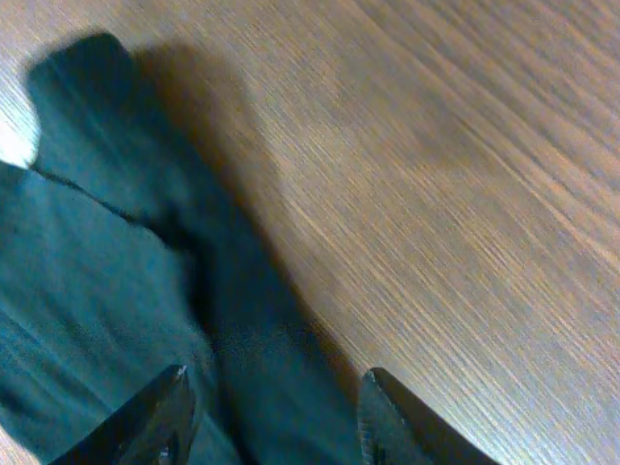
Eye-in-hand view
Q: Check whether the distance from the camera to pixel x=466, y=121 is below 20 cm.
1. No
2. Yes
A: 2.
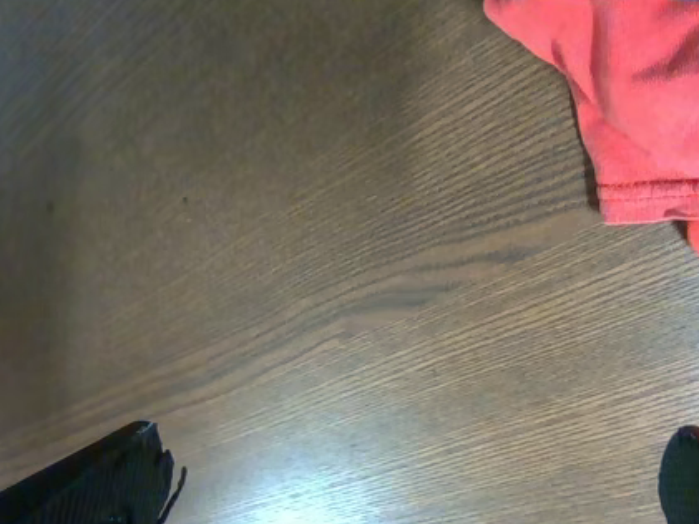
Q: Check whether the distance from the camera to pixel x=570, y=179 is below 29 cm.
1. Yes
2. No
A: 1.
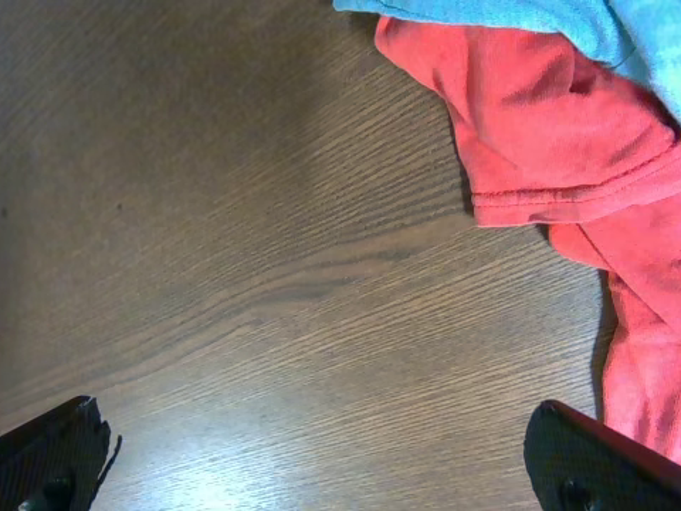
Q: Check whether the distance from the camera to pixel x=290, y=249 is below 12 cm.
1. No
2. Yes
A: 1.
